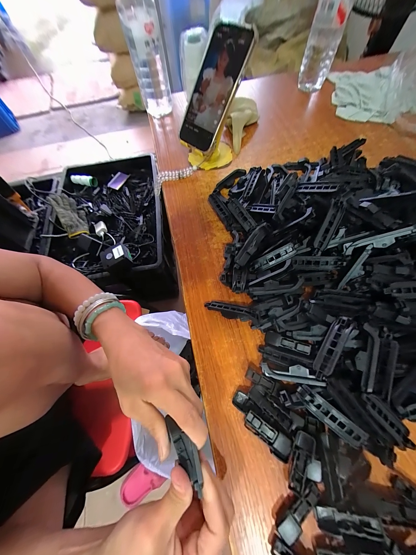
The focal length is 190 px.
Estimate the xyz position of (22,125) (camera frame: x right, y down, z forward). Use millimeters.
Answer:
(-1767, -1451, 1859)

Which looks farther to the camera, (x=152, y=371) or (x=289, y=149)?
(x=289, y=149)

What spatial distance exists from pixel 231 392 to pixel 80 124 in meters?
2.35

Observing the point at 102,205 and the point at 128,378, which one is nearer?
the point at 128,378

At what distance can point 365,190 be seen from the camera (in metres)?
0.27

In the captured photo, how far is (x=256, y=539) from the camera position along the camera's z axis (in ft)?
0.58

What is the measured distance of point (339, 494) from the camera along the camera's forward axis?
176 millimetres

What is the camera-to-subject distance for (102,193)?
2.873 ft

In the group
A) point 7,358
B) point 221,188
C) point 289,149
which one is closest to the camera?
point 7,358

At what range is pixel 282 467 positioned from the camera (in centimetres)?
19.9

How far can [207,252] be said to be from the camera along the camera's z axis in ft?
1.03

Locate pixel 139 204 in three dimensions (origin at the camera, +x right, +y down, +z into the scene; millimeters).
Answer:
(-283, -300, 803)

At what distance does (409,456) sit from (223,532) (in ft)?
0.66

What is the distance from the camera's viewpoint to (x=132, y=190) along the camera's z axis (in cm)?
85.7

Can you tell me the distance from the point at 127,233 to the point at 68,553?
0.74m

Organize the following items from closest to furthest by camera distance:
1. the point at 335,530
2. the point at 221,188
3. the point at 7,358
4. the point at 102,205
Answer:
the point at 7,358 → the point at 335,530 → the point at 221,188 → the point at 102,205

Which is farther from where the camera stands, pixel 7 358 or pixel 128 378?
pixel 128 378

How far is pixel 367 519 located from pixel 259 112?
2.237ft

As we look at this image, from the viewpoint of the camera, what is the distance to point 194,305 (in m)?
0.28

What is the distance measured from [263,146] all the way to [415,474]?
1.754 ft

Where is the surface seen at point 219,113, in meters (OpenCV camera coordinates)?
(0.019, -0.279, 0.332)

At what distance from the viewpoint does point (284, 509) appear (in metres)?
0.18

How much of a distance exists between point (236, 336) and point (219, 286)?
75 mm
